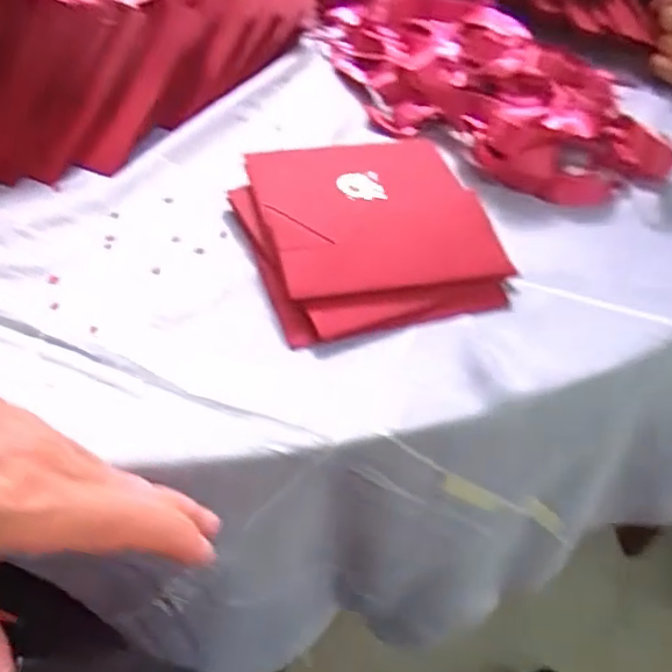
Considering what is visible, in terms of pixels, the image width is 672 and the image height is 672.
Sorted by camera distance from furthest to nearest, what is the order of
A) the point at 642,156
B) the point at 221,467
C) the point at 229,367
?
the point at 642,156
the point at 229,367
the point at 221,467

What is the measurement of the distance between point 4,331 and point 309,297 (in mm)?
164

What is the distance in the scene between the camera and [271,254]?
1.274ft

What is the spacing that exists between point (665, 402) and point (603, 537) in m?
0.972

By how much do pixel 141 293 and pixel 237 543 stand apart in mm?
151

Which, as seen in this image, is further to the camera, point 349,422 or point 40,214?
point 40,214

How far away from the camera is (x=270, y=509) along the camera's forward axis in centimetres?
35.1

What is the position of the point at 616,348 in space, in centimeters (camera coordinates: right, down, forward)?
(16.3, 0.7, 38.8)

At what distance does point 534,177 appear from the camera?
0.483 metres

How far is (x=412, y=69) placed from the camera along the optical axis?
21.43 inches

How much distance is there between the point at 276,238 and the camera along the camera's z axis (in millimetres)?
385

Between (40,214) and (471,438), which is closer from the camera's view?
(471,438)

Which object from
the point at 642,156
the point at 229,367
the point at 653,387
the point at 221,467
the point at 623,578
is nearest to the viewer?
the point at 221,467

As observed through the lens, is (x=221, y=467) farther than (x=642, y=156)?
No

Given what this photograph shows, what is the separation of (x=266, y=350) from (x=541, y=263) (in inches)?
7.96

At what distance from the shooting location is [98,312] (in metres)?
0.369

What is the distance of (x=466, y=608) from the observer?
0.530 metres

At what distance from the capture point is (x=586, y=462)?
418mm

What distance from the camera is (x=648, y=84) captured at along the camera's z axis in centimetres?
65.0

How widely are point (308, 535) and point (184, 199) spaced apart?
23.2cm

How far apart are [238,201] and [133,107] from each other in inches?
6.56

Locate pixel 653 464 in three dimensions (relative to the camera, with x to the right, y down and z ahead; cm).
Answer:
(21.4, 8.6, 44.8)

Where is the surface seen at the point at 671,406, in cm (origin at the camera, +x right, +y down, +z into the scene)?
(20.9, 4.4, 41.5)
